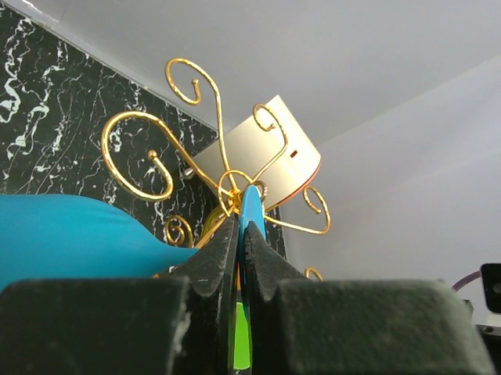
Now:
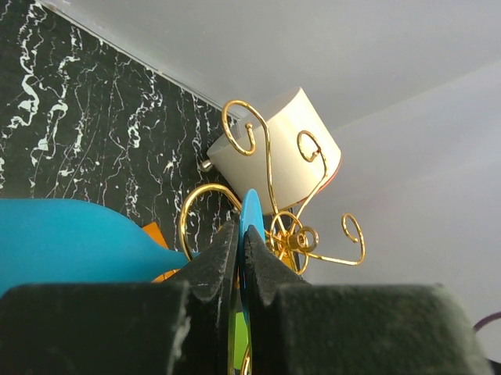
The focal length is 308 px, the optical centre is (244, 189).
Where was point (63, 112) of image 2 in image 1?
[44, 113]
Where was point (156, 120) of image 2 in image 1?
[139, 129]
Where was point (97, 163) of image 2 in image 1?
[75, 162]
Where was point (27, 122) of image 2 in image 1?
[6, 119]
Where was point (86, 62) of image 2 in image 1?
[71, 72]
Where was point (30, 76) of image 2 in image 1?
[13, 79]
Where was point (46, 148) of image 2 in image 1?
[23, 145]
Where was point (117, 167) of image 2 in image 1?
[95, 168]
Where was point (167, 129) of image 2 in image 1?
[149, 137]
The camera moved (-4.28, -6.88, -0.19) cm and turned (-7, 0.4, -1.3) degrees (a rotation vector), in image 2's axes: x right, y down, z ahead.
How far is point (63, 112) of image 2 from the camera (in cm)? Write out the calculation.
Match in image 1: (44, 113)
Lens distortion: small
With the camera's turn undone = (44, 113) rotated by (7, -0.4, 1.3) degrees = (35, 66)
Shift in y = 66 - 112 = -46 px
Pixels from centre = 66 - 189 = -123 px
Depth = (focal length · move down - pixels from centre · move ahead) / shift = (308 · (-6.88) - (-123) · (-0.19)) / (-46) = (-2119.04 - 23.37) / (-46) = -2142.41 / (-46) = 46.6 cm
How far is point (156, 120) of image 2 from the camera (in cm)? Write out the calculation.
Match in image 1: (139, 129)
Lens distortion: small
With the camera's turn undone = (139, 129) rotated by (7, -0.4, 1.3) degrees = (135, 86)
Shift in y = 86 - 120 = -34 px
Pixels from centre = 86 - 189 = -103 px
Depth = (focal length · move down - pixels from centre · move ahead) / shift = (308 · (-6.88) - (-103) · (-0.19)) / (-34) = (-2119.04 - 19.57) / (-34) = -2138.61 / (-34) = 62.9 cm
